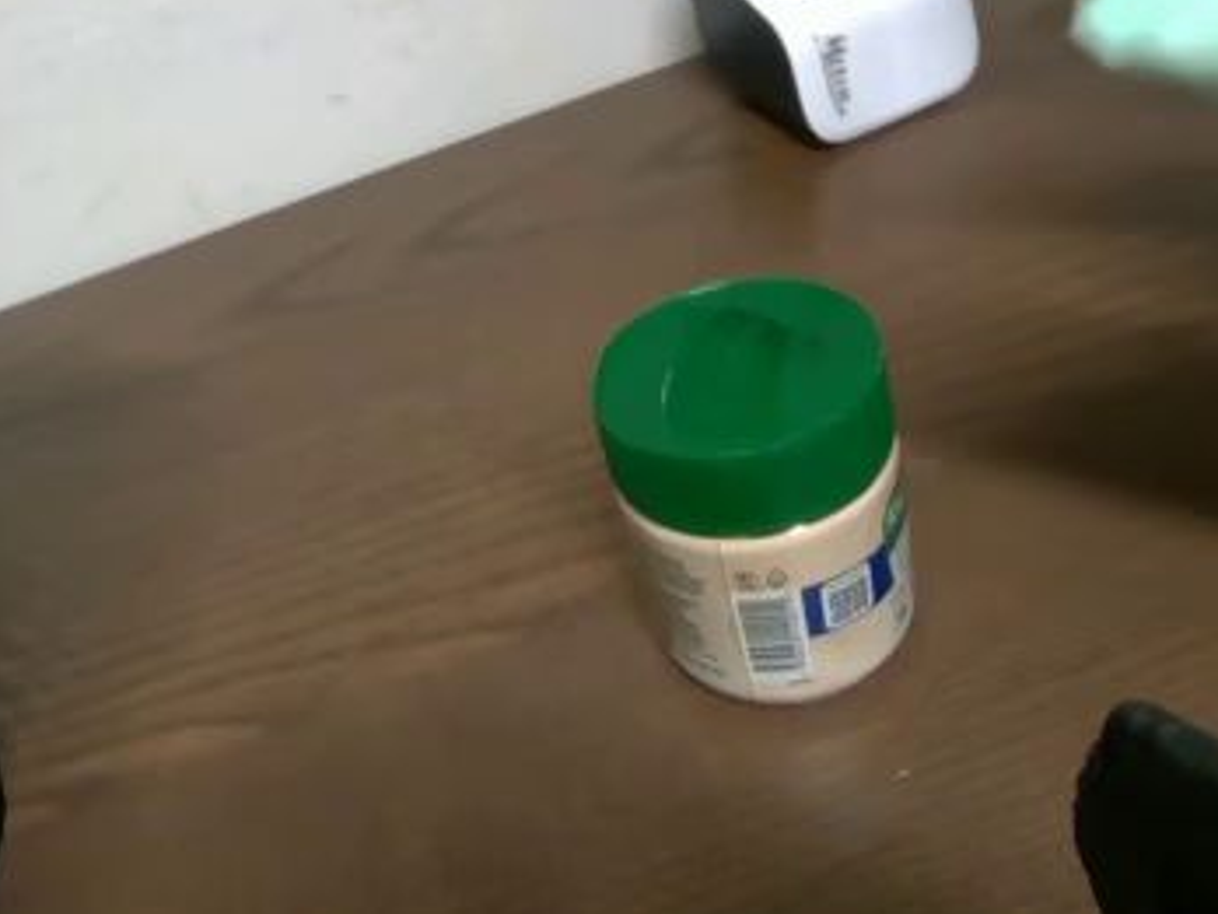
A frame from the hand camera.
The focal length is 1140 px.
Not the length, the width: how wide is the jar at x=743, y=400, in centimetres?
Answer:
about 6.1 cm
